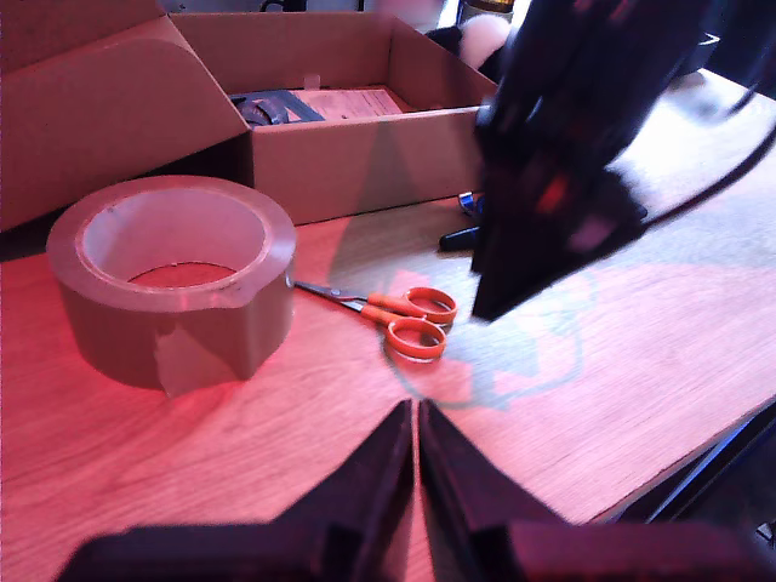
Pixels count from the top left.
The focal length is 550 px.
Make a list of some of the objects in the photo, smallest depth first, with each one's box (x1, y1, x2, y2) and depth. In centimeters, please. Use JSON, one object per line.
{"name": "brown packing tape roll", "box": [47, 176, 296, 395], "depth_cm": 22.8}
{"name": "cardboard box", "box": [0, 0, 246, 230], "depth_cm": 25.3}
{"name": "orange-handled scissors", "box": [295, 281, 457, 359], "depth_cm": 30.2}
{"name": "cardboard box", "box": [171, 12, 496, 224], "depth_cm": 33.4}

